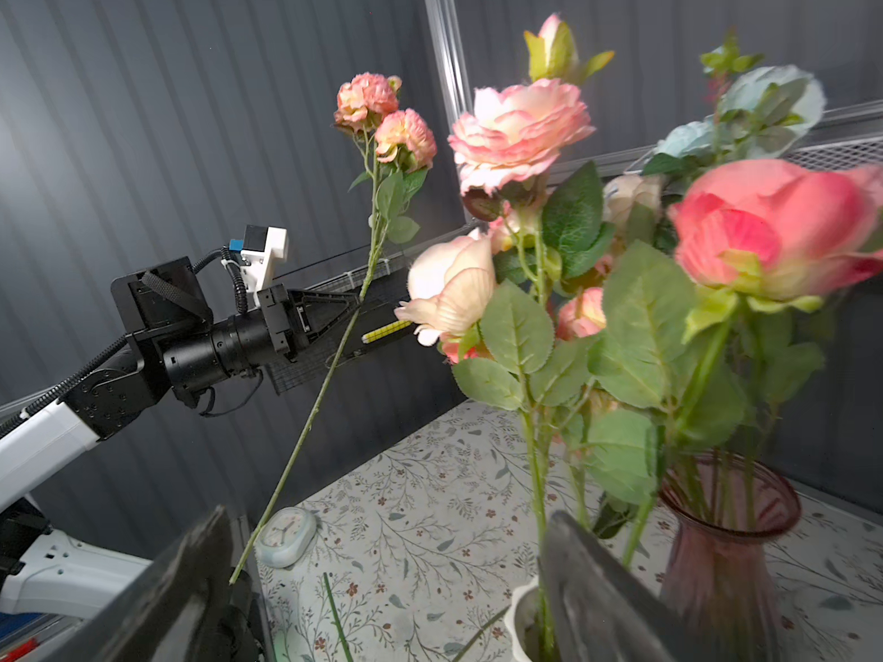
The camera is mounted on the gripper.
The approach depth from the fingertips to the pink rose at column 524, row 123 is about 144 mm.
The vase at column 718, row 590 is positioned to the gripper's right.
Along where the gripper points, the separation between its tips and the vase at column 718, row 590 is 134 mm.
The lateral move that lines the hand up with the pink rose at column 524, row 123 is 70 mm right.
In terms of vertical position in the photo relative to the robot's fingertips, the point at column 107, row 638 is further down.
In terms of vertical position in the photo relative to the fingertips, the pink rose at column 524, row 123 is further up.
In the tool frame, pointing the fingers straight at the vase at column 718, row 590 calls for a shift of 301 mm right and 270 mm down.
